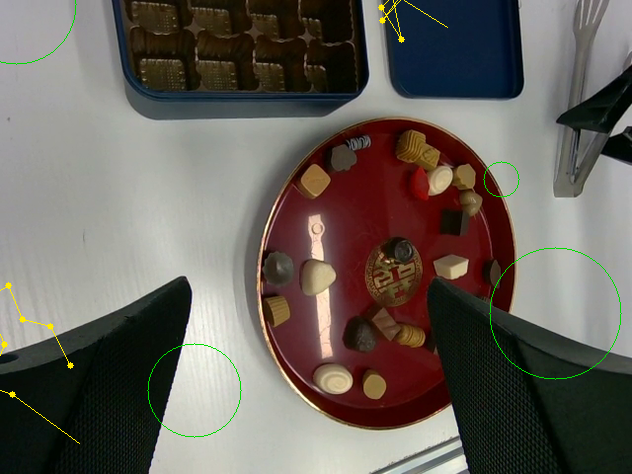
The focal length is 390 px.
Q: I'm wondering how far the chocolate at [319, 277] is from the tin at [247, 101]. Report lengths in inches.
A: 6.2in.
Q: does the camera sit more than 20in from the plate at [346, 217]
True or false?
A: False.
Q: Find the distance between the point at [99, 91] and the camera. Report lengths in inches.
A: 11.3in.
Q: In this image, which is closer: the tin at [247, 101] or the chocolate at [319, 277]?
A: The tin.
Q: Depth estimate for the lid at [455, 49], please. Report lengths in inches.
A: 16.7in.
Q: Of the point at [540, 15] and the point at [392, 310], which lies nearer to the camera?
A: The point at [392, 310].
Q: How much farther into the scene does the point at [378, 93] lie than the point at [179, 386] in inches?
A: 2.8in.
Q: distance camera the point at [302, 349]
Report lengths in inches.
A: 14.1in.
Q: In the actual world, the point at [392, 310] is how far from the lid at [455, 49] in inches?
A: 11.6in.
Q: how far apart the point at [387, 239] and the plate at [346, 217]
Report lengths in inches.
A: 2.1in.
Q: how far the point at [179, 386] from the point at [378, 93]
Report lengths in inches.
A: 12.9in.
